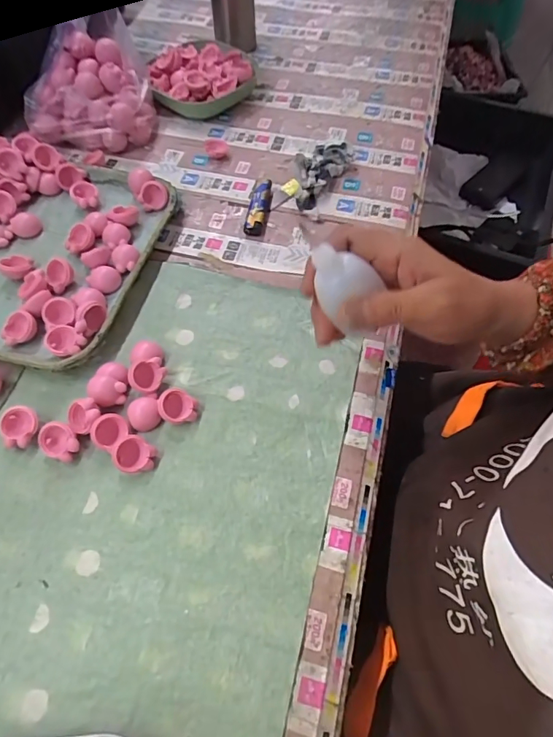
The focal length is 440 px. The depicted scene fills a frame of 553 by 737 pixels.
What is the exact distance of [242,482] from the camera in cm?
34.9

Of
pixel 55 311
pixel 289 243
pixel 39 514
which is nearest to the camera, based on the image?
pixel 39 514

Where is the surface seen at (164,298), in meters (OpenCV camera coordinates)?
(-0.111, -0.069, 0.436)

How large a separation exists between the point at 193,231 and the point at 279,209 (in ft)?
0.332

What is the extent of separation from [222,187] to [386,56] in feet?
1.245

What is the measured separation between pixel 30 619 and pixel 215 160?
49.5 centimetres

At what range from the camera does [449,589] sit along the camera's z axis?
283mm

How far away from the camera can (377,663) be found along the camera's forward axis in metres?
0.331

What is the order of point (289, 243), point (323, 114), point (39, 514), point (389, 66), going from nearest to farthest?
point (39, 514) < point (289, 243) < point (323, 114) < point (389, 66)

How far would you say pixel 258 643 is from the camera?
0.294 metres

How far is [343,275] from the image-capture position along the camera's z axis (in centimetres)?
28.8

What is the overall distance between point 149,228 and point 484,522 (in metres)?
0.422

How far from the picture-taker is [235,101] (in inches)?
22.86

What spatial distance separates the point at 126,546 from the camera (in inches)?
12.81

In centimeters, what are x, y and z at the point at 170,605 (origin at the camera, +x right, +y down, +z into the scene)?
(-7.4, 16.5, 30.6)

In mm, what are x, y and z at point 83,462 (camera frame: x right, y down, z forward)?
(-155, 76, 355)

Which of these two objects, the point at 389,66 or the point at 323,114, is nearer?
the point at 323,114

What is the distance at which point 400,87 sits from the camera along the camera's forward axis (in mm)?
635

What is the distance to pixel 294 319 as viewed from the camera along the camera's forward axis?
0.429 metres

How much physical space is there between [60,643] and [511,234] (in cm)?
88.8

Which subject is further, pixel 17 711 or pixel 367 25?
pixel 367 25

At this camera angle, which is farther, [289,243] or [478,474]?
[289,243]

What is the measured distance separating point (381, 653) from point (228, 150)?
54.6cm
